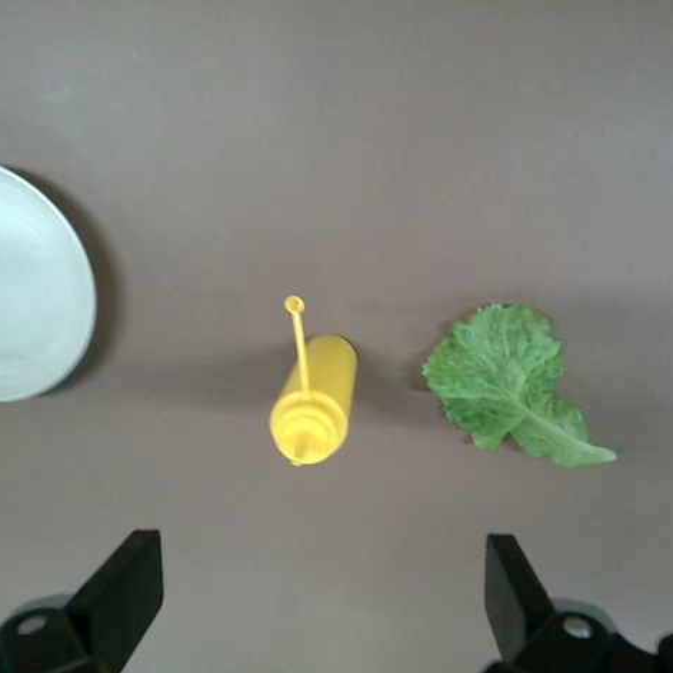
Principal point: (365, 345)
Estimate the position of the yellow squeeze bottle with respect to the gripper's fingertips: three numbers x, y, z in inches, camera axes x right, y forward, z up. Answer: (-0.9, 6.5, 0.7)
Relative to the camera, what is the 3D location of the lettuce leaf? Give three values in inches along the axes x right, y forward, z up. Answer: (4.2, 17.8, -0.8)
